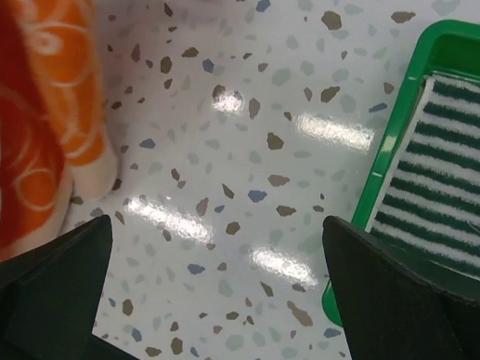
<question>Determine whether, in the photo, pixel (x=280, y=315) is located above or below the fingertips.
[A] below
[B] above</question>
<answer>A</answer>
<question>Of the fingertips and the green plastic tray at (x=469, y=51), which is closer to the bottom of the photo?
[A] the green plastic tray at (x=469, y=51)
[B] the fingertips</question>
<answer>B</answer>
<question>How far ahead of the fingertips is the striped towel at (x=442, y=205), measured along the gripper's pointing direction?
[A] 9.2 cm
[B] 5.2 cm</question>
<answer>A</answer>
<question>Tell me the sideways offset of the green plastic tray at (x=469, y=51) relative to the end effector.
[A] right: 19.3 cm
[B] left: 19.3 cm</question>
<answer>A</answer>
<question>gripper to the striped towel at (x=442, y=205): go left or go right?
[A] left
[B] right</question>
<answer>B</answer>
